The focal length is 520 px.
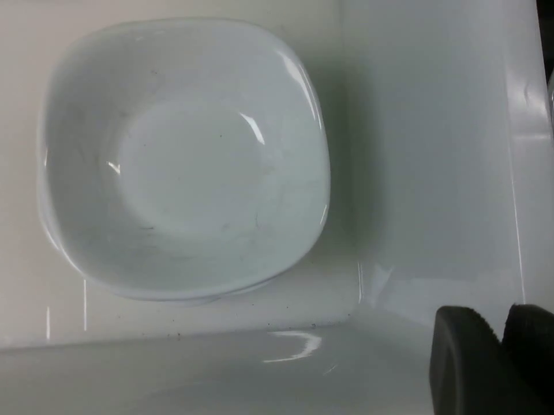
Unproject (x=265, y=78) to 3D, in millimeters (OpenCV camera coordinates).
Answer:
(-6, -61, 249)

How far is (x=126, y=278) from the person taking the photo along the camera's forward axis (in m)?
0.220

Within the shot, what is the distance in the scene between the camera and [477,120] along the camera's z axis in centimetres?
20.2

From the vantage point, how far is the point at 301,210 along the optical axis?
23.5 centimetres

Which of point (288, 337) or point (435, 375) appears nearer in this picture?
point (435, 375)

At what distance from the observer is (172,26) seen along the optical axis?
23.8cm

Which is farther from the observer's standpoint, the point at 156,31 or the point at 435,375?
the point at 156,31

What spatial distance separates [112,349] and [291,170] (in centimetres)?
14.2

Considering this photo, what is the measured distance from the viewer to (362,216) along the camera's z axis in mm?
314

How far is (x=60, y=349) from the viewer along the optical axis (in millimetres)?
292

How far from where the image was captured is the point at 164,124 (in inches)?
9.95

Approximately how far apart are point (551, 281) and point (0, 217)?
28.0 centimetres

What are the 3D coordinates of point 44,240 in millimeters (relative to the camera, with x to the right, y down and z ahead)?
(-133, 19, 301)

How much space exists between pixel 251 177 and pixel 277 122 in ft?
0.095

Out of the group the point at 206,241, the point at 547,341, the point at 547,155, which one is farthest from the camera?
the point at 206,241

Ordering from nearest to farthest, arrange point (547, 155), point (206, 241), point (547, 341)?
point (547, 341) → point (547, 155) → point (206, 241)

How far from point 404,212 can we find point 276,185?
6.9 cm

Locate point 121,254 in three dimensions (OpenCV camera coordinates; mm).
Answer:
(-68, 21, 228)

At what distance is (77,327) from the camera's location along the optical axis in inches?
11.72

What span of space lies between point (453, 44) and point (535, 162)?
0.062m

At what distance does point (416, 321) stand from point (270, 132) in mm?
117

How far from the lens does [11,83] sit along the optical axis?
1.015 ft

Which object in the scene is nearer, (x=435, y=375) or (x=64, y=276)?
(x=435, y=375)
